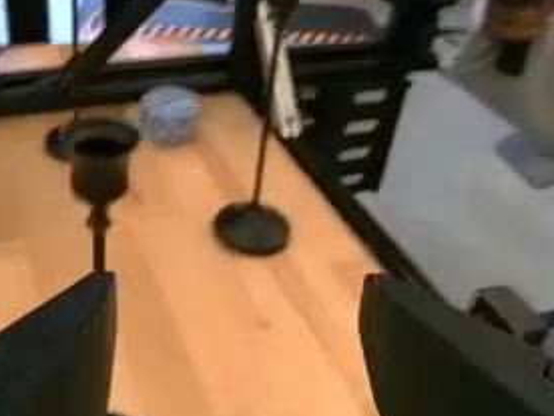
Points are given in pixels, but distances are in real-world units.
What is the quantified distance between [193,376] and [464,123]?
8.325 ft

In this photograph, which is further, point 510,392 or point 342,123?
point 342,123

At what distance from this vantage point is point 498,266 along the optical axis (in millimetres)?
2051

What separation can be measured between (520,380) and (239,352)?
42.0 centimetres

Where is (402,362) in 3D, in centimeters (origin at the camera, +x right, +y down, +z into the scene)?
(1.7, 2.1, 9.4)

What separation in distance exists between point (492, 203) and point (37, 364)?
93.98 inches

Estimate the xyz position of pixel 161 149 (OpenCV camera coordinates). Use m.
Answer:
(-0.123, -0.061, 0.674)

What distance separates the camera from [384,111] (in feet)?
2.987

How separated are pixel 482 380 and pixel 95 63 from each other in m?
0.684

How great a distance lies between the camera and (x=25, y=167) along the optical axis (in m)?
0.613

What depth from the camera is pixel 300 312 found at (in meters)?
0.524

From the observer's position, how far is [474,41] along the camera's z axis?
2.690ft

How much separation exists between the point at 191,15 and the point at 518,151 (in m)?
0.502

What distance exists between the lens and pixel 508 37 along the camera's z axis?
76.7 cm

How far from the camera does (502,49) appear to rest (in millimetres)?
783

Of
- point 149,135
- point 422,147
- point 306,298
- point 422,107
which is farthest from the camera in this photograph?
point 422,107

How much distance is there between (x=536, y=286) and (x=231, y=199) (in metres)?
1.600

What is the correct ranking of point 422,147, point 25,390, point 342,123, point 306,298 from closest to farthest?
point 25,390 < point 306,298 < point 342,123 < point 422,147

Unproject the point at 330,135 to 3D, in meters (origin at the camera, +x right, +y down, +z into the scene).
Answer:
(0.068, -0.098, 0.894)

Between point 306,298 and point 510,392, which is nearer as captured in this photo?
point 510,392

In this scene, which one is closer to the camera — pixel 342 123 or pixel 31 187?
pixel 31 187

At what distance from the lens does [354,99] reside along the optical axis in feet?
2.873

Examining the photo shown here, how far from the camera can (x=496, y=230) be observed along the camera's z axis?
2.212 metres
